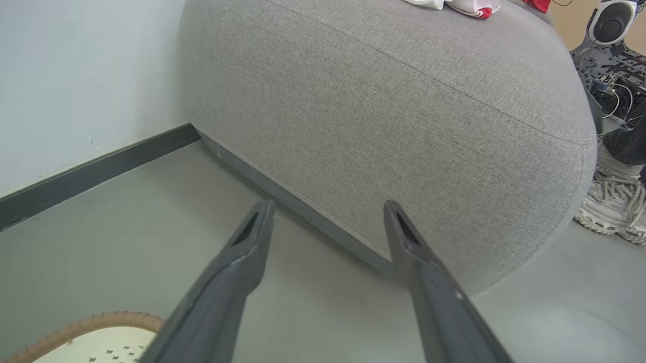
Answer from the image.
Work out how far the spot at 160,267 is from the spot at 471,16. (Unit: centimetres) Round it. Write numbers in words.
Fifty-four centimetres.
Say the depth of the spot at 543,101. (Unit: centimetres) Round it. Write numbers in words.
Twenty-five centimetres.
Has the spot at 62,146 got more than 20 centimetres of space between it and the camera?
Yes.
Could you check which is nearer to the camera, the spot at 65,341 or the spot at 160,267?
The spot at 65,341.
